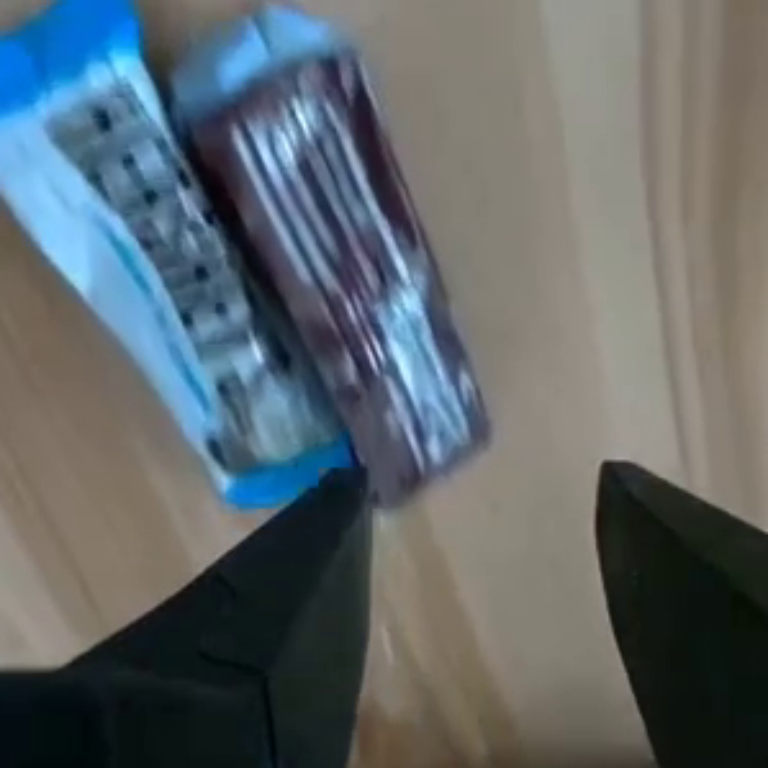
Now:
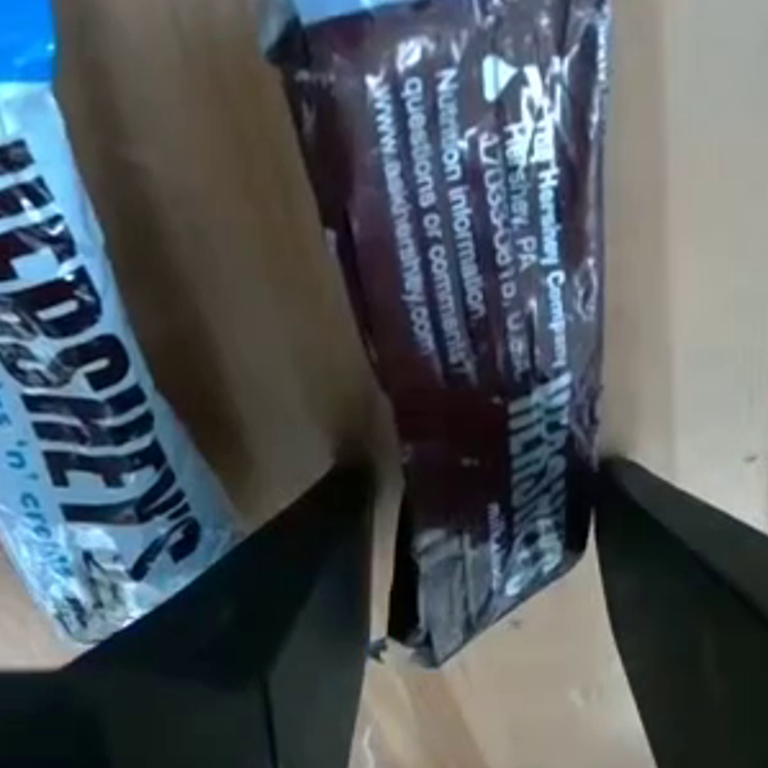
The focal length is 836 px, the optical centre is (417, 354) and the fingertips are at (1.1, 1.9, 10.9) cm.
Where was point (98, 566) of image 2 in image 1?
[232, 393]
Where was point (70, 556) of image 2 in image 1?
[208, 391]
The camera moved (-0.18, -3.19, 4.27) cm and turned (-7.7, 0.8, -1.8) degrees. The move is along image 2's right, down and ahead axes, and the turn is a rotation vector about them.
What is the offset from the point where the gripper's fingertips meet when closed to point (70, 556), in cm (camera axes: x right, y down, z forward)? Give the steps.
Same point in image 1: (208, 391)
Lens distortion: small
Without the rotation = (208, 391) rotated by (7.7, -0.8, 1.8) degrees = (195, 272)
Shift in y = 272 - 556 = -284 px
Pixels from centre = 272 - 354 = -82 px
Depth = (focal length × move down - pixels from centre × move ahead) / shift = (836 × (-3.19) - (-82) × 4.27) / (-284) = (-2666.84 - (-350.14)) / (-284) = -2316.7 / (-284) = 8.2 cm
Right of the camera = (x - centre x) × depth / focal length = (70 - 417) × 8.2 / 836 = -3.4 cm
Down from the camera = (y - centre y) × depth / focal length = (556 - 354) × 8.2 / 836 = 2.0 cm
Offset = (right, down, depth) - fingertips = (-3.4, 2.0, 8.2) - (1.1, 1.9, 10.9) = (-4.5, 0.1, -2.7) cm
If I closed now, would that point be between the fingertips? maybe
